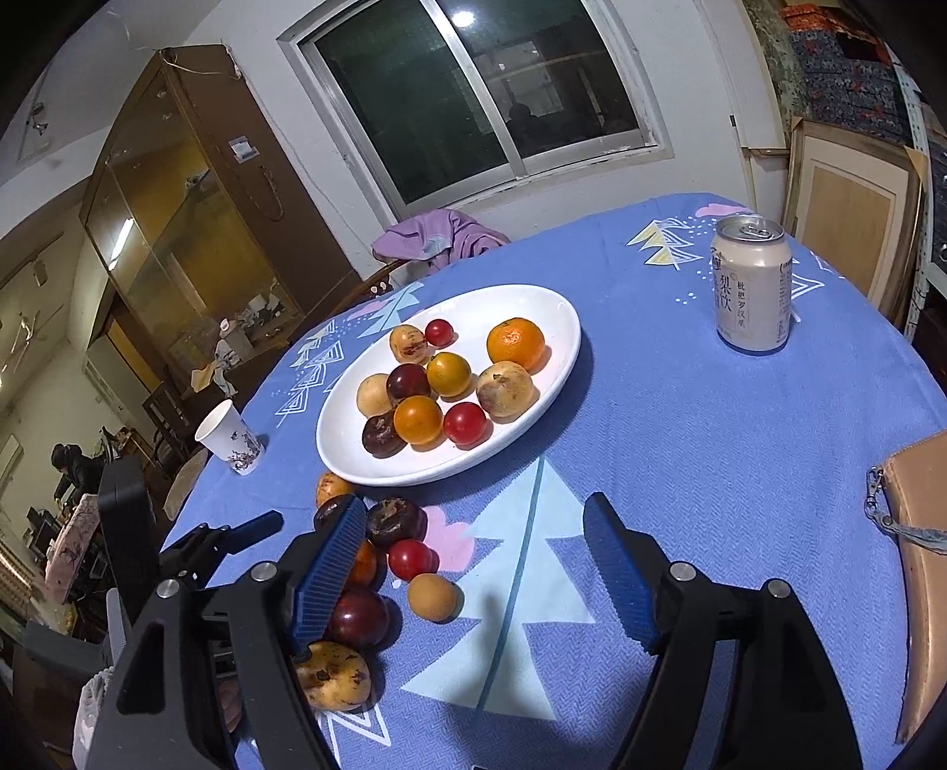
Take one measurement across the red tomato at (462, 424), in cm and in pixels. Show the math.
True size ~ 3.0 cm
Opposite edges: (449, 438), (480, 407)
Size in the image = sqrt((480 - 449)**2 + (438 - 407)**2) = 44 px
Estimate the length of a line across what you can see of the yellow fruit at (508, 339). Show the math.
True size ~ 4.7 cm
Opposite edges: (487, 335), (544, 348)
Size in the image = sqrt((544 - 487)**2 + (348 - 335)**2) = 58 px
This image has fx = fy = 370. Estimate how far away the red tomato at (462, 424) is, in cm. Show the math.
Depth = focal length * true size / size in the image = 370 * 3.0 / 44 = 25.2 cm
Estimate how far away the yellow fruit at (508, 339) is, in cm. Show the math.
Depth = focal length * true size / size in the image = 370 * 4.7 / 58 = 30.0 cm
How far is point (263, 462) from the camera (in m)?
0.409
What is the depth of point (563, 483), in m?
0.219
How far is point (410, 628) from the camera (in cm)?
18.5
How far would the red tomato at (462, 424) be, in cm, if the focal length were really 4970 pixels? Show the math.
Depth = focal length * true size / size in the image = 4970 * 3.0 / 44 = 338.9 cm
